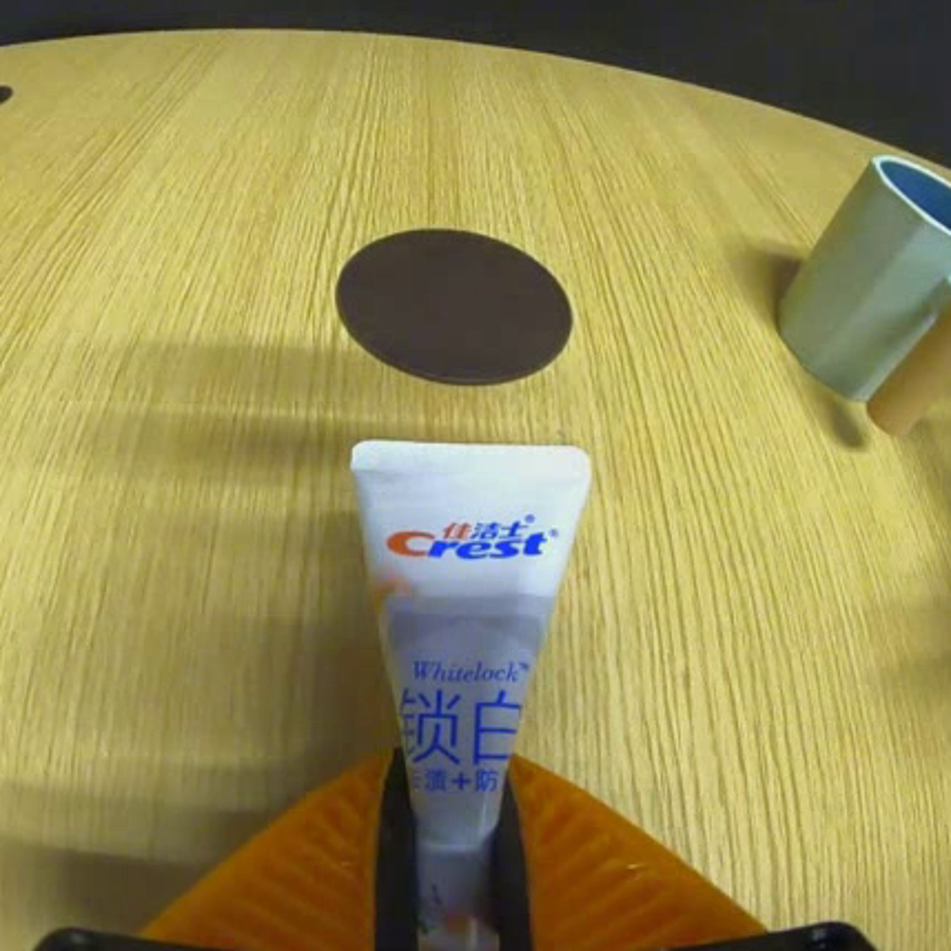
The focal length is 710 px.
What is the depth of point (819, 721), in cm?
20.5
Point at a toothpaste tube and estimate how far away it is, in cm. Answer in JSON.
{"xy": [473, 539], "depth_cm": 13.7}
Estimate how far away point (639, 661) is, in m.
0.21
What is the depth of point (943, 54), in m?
0.40
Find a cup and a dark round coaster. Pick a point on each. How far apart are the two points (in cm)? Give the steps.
Cup: at (916, 240), depth ≈ 22.4 cm
Dark round coaster: at (453, 302), depth ≈ 28.9 cm
Gap in the image plane ≈ 18.7 cm
Depth gap = 28.9 − 22.4 = 6.5 cm
Total distance = √(gap in the image plane² + depth gap²) = √(18.7² + 6.5²) = 19.8 cm
